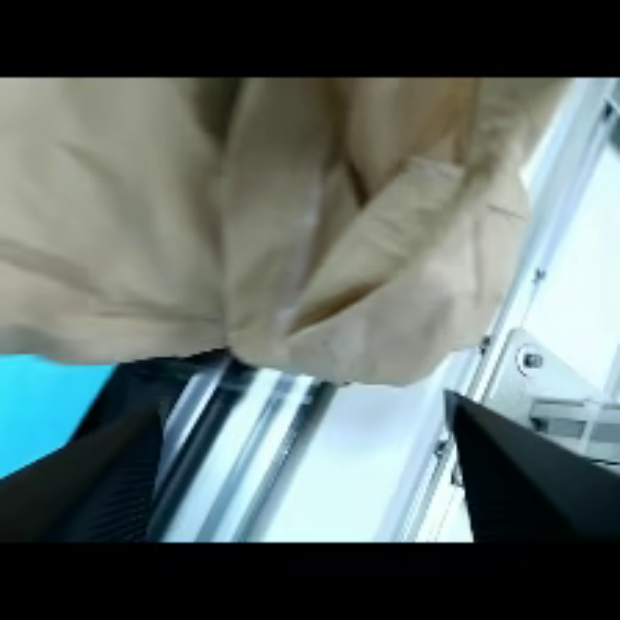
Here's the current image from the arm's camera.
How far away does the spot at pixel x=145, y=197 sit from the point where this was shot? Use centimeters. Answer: Approx. 29.1 cm
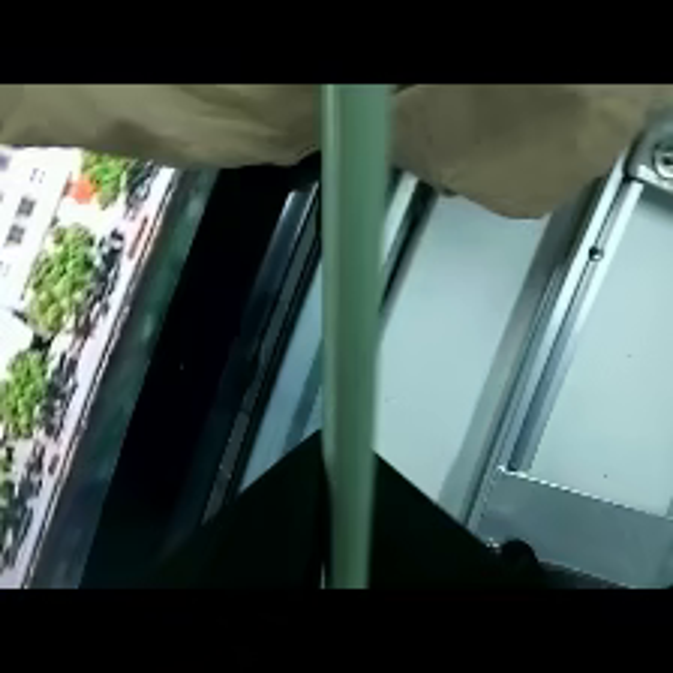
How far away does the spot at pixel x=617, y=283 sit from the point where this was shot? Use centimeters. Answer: Approx. 37.2 cm
